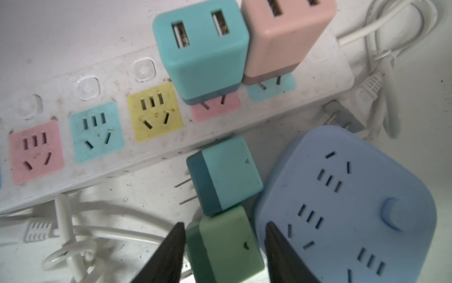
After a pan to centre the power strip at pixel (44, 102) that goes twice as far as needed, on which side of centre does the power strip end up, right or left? Right
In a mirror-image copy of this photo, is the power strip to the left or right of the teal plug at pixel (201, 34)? Right
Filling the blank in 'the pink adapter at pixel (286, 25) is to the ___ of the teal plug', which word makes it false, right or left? Left
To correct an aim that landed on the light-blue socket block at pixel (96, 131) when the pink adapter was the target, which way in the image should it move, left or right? Right
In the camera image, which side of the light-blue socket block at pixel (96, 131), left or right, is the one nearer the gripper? Right
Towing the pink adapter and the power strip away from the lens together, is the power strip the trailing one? No
